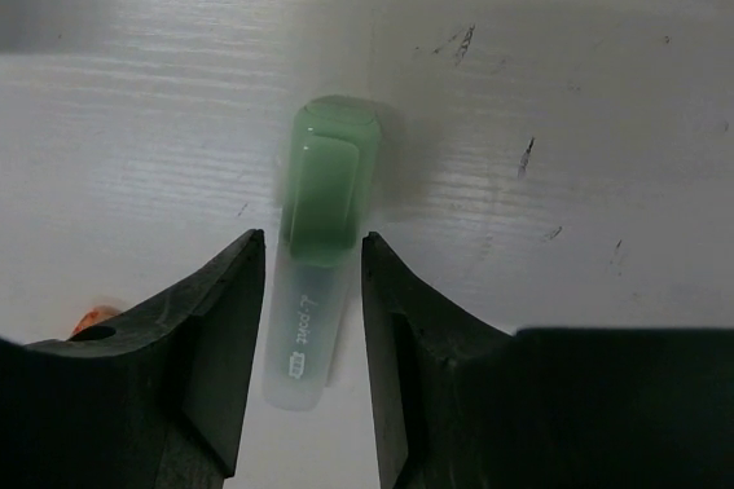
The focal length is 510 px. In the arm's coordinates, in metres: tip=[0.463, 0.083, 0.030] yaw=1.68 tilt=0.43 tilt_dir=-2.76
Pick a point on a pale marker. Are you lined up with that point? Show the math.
Pale marker: pixel (328, 176)
Where the gripper would land: (311, 242)
Error right in the picture ≈ 0.006 m
Error up in the picture ≈ 0.025 m
Picture right, in the arm's axes = (cos(yaw), sin(yaw)) = (cos(1.68), sin(1.68)) = (-0.109, 0.994)
Picture up, in the arm's axes = (-sin(yaw), cos(yaw)) = (-0.994, -0.109)
Move = error right × picture right + error up × picture up = 0.006 × (-0.109, 0.994) + 0.025 × (-0.994, -0.109) = (-0.026, 0.003) m
Target = tip + move = (0.463, 0.083) + (-0.026, 0.003) = (0.437, 0.086) m
Distance to move = √((-0.026)² + 0.003²) = 0.026 m
Lined up (within 0.02 m)? 0.026 ≥ 0.02, so no
